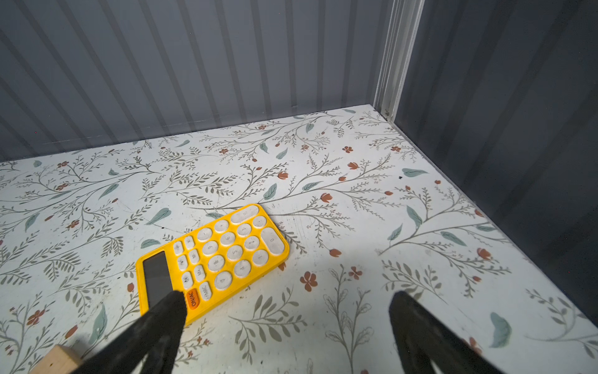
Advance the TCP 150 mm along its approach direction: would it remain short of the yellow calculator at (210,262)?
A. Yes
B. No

B

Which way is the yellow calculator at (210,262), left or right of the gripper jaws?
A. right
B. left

B

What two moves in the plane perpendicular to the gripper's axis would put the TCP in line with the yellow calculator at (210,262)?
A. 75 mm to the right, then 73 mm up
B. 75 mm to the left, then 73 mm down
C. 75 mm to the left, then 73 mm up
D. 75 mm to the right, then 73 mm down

B

